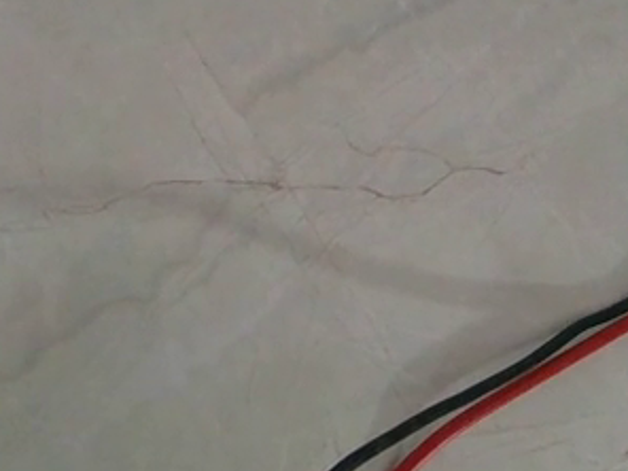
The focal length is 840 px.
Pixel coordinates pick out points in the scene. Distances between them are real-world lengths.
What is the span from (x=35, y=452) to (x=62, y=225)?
4.3cm

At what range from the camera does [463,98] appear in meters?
0.187

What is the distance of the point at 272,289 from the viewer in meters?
0.171

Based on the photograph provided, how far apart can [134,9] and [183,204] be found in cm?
4.2

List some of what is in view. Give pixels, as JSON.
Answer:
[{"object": "black wire", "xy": [588, 321]}]

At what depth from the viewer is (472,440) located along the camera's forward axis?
0.179m

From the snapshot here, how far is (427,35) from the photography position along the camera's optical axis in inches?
7.33

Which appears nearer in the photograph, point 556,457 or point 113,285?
point 113,285

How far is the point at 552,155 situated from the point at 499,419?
5.9 centimetres

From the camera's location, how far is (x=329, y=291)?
0.175 m

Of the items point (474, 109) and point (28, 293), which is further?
point (474, 109)

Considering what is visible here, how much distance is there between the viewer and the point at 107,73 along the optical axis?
0.546ft

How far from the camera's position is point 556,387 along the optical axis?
186mm

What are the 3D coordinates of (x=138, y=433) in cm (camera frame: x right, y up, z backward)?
(-3.4, -3.8, -16.2)

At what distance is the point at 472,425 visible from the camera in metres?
0.180

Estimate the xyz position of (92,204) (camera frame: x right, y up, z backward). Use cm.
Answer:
(-4.4, 0.6, -16.3)
